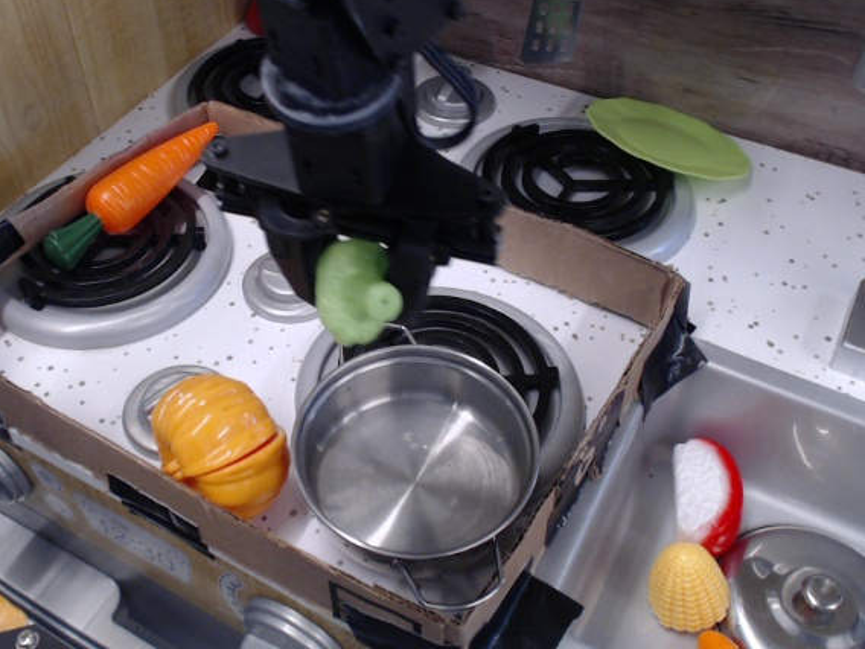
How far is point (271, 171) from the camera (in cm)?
30.4
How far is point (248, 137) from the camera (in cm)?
31.4
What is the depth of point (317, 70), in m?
0.248
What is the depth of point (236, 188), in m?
0.325
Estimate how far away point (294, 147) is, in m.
0.280
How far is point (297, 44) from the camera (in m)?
0.246
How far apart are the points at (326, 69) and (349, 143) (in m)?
0.032
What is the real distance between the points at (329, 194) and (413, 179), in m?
0.027
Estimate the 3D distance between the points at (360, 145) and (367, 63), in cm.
2.7
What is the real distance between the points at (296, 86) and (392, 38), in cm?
3.5
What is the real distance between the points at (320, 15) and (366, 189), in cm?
7.0
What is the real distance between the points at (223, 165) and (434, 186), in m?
0.071
